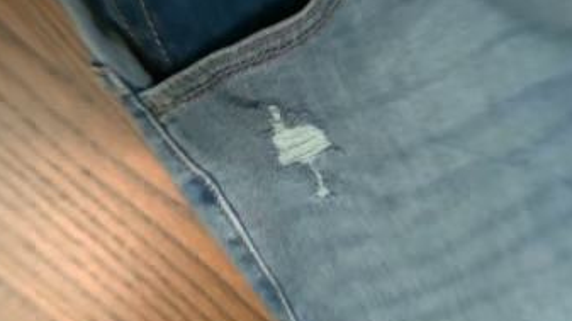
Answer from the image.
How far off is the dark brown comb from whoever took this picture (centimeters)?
not in frame

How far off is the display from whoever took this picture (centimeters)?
not in view

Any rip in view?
yes

